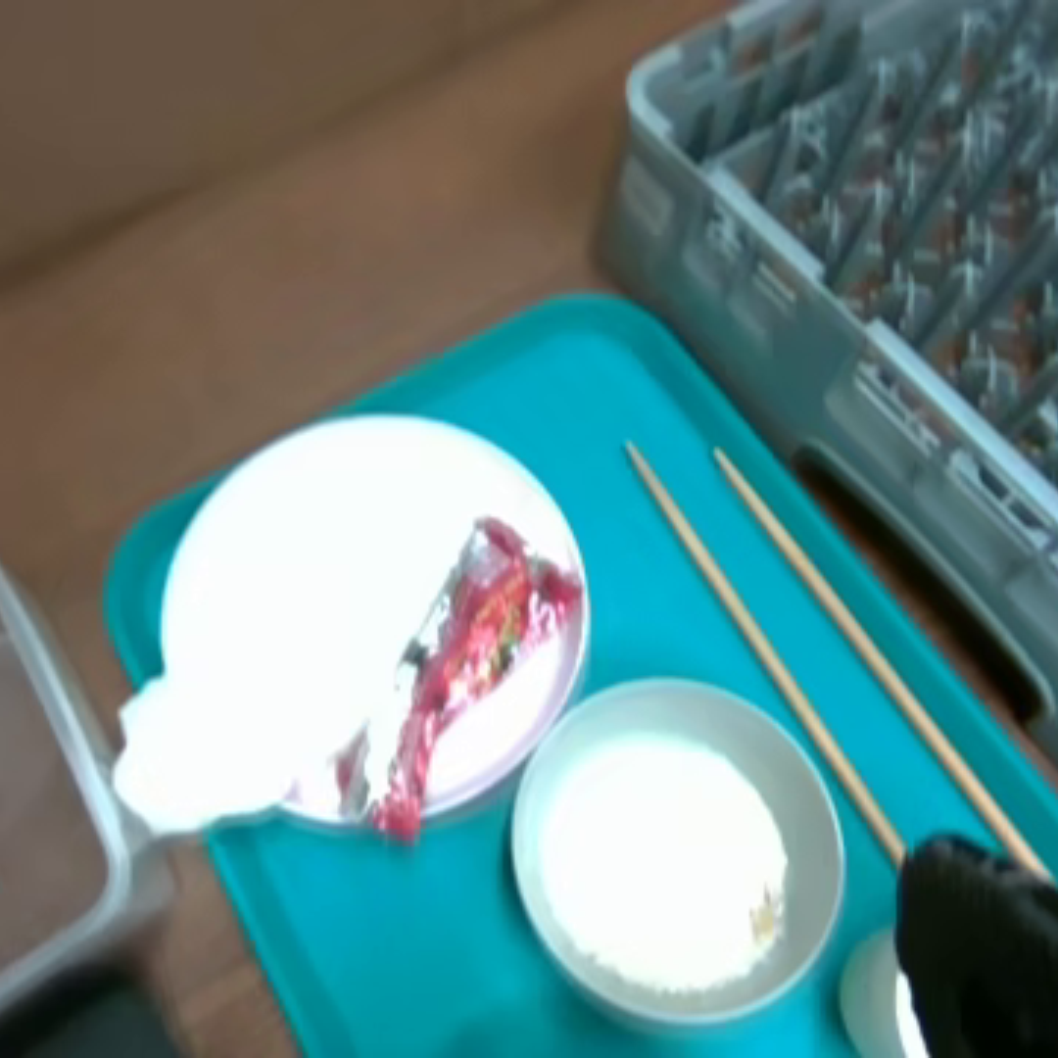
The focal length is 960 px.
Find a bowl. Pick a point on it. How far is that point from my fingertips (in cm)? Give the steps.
Where the fingertips would meet: at (440, 870), depth ≈ 9.5 cm
Bowl: at (674, 709), depth ≈ 38.2 cm
Ahead = object depth − fingertip depth = 38.2 − 9.5 = 28.7 cm
Right of the fingertips ≈ 9.0 cm
Down from the fingertips ≈ 3.7 cm
Total distance = √(ahead² + right² + down²) = √(28.7² + 9.0² + 3.7²) = 30.3 cm
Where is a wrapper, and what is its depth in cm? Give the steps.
Position in the image: (512, 592)
Edge pixels: (371, 822), (533, 553)
Span in pixels = √((533 − 371)² + (822 − 553)²) = 314 px
Physical span ≈ 12.8 cm
Distance = focal length × physical span / span in pixels = 960 × 12.8 / 314 = 39.1 cm
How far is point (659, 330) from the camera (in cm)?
47.3
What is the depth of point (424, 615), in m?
0.39
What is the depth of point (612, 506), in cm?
45.5
